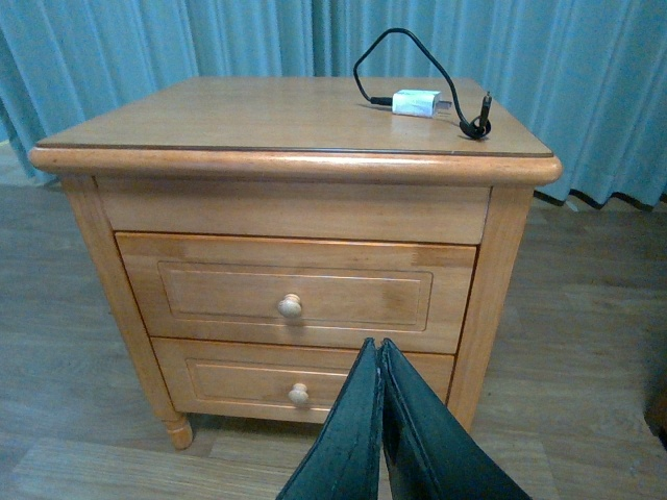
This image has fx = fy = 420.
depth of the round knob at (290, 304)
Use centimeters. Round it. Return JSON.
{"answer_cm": 44}
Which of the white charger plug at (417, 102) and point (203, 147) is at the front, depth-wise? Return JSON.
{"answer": "point (203, 147)"}
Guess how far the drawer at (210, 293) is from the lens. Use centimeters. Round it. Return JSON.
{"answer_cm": 46}
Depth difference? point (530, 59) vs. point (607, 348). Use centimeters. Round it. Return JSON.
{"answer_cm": 35}
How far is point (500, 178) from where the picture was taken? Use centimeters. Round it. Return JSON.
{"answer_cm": 35}
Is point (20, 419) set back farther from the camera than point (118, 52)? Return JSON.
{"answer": false}
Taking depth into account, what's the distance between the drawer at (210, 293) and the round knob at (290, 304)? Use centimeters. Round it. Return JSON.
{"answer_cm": 10}
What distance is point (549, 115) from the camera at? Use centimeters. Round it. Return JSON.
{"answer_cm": 125}
